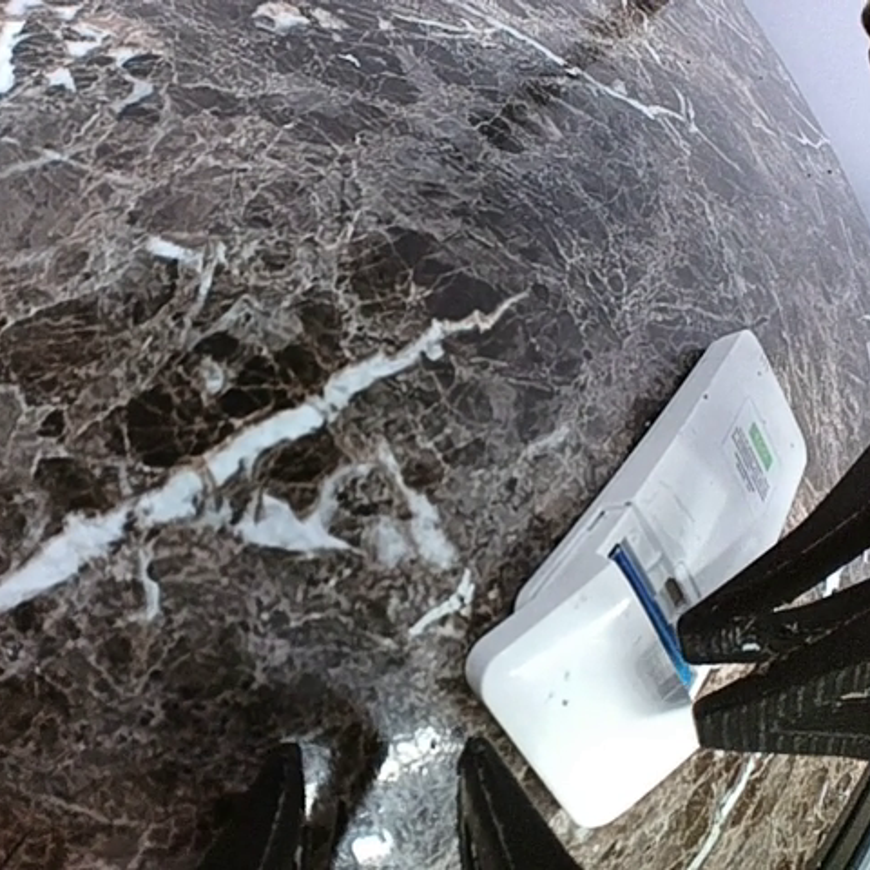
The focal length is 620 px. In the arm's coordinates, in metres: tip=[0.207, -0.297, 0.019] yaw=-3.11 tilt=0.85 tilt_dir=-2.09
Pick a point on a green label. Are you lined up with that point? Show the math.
Green label: pixel (754, 430)
Going straight down, the gripper lands at: (385, 766)
Offset right in the picture ≈ 0.125 m
Offset up in the picture ≈ 0.070 m
Picture right, in the arm's axes = (cos(yaw), sin(yaw)) = (cos(-3.11), sin(-3.11)) = (-1.000, -0.032)
Picture up, in the arm's axes = (-sin(yaw), cos(yaw)) = (0.032, -1.000)
Move = offset right · picture right + offset up · picture up = 0.125 · (-1.000, -0.032) + 0.070 · (0.032, -1.000) = (-0.123, -0.074) m
Target = tip + move = (0.207, -0.297) + (-0.123, -0.074) = (0.084, -0.371) m
Length of the move = √((-0.123)² + (-0.074)²) = 0.144 m
Lined up (within 0.02 m)? 0.144 ≥ 0.02, so no
